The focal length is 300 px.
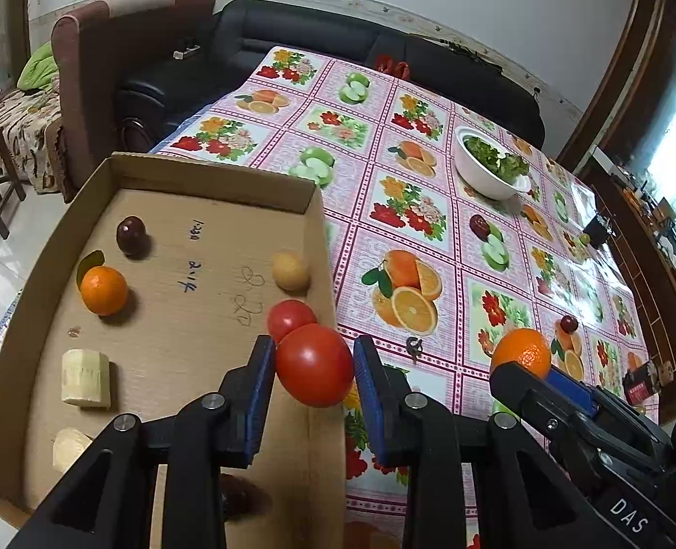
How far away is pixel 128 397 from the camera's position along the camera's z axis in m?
0.140

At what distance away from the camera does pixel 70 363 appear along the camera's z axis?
0.114 meters

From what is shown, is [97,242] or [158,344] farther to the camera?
[97,242]

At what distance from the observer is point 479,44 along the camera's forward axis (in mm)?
1167

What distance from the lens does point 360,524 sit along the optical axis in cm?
14.3

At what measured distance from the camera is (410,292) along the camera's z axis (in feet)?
0.883

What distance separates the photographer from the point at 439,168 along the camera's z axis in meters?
0.426

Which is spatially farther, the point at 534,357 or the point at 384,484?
the point at 384,484

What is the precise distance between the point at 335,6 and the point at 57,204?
178.5 centimetres

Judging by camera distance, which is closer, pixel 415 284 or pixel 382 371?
pixel 382 371

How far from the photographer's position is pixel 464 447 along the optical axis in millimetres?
68

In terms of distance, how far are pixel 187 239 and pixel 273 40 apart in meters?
1.439

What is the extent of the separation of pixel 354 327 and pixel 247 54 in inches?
59.19

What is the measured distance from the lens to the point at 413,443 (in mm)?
69

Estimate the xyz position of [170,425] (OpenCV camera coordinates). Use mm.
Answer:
(-48, 44, 70)

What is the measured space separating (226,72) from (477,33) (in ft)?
4.466

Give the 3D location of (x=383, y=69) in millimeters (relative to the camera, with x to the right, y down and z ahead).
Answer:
(220, -898, 1106)

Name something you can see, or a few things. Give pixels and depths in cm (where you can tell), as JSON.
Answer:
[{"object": "small tomato", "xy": [290, 319]}, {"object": "cardboard box", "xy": [211, 178], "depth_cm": 24.2}, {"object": "fruit-print tablecloth", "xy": [427, 238], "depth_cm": 32.0}, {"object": "dark plum", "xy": [131, 236], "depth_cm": 18.3}, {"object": "brown armchair", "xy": [98, 77], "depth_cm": 69.9}, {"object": "yellow fruit", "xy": [290, 271], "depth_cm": 21.5}]
